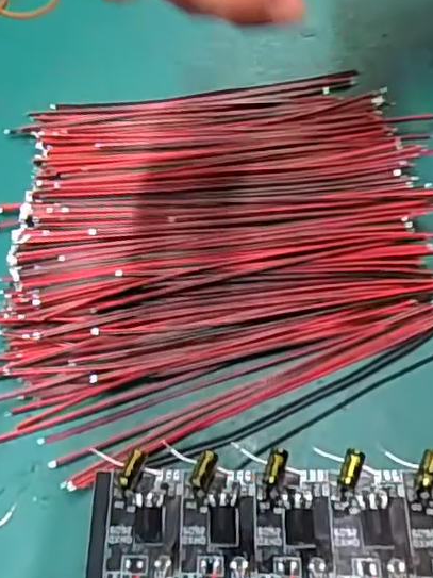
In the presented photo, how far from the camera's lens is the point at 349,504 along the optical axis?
0.457 feet

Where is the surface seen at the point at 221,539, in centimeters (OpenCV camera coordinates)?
(0.1, 5.2, 13.8)

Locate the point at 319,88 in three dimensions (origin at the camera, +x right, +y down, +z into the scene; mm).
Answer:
(44, -85, 265)

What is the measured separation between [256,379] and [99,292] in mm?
59

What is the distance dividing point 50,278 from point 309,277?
86 mm

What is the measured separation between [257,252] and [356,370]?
50mm

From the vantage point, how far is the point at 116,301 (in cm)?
21.0

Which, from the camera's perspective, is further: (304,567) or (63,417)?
(63,417)

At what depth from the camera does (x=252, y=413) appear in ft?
0.66

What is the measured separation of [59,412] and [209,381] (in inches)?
1.88

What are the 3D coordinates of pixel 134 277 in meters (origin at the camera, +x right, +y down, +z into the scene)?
(-0.027, -0.004, 0.212)

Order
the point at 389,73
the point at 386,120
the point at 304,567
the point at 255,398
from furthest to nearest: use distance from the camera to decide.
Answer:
the point at 389,73 > the point at 386,120 > the point at 255,398 > the point at 304,567

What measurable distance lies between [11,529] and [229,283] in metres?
0.10

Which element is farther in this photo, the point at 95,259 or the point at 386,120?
the point at 386,120

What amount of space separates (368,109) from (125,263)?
11.7 centimetres

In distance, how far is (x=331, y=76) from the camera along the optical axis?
271mm

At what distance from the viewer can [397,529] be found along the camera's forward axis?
5.40 inches

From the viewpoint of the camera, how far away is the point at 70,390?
0.20 metres

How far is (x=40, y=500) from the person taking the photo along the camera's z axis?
18.9cm

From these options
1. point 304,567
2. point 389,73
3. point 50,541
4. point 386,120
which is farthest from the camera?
point 389,73

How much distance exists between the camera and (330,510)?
13.9 cm

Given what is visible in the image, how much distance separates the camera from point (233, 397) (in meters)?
0.20
